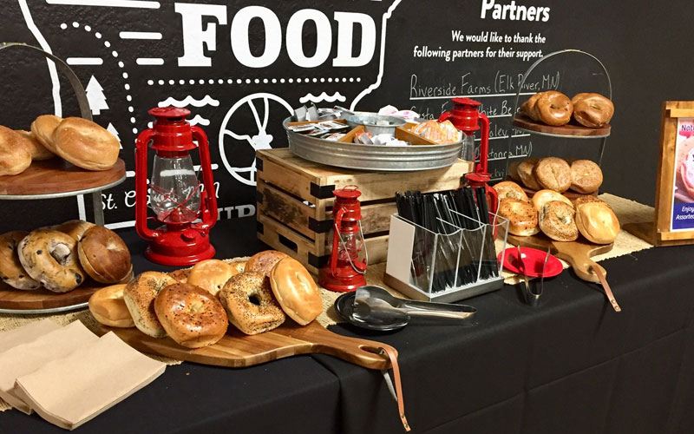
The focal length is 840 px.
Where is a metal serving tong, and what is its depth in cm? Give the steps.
Pixel: (404, 307)
Edge pixels: (354, 301), (474, 313)
Size in the image = sqrt((474 - 354)^2 + (313 - 301)^2) = 121 px
Actual size ≈ 20.3 cm
Depth = focal length * actual size / size in the image = 840 * 20.3 / 121 = 140.9 cm
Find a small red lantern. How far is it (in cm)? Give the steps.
Pixel: (175, 190)
Edge pixels: (168, 107), (180, 265)
Size in the image = sqrt((180 - 168)^2 + (265 - 107)^2) = 158 px
Actual size ≈ 29.4 cm
Depth = focal length * actual size / size in the image = 840 * 29.4 / 158 = 156.3 cm
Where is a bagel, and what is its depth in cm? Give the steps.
Pixel: (191, 315)
Edge pixels: (159, 294), (223, 336)
Size in the image = sqrt((223 - 159)^2 + (336 - 294)^2) = 77 px
Actual size ≈ 11.3 cm
Depth = focal length * actual size / size in the image = 840 * 11.3 / 77 = 123.3 cm
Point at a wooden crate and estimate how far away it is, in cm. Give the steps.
Pixel: (313, 202)
Edge pixels: (258, 211), (457, 187)
Size in the image = sqrt((457 - 258)^2 + (211 - 187)^2) = 200 px
Actual size ≈ 37.8 cm
Depth = focal length * actual size / size in the image = 840 * 37.8 / 200 = 158.8 cm
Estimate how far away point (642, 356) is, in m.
1.661
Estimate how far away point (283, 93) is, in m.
1.904
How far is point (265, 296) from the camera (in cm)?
133.2
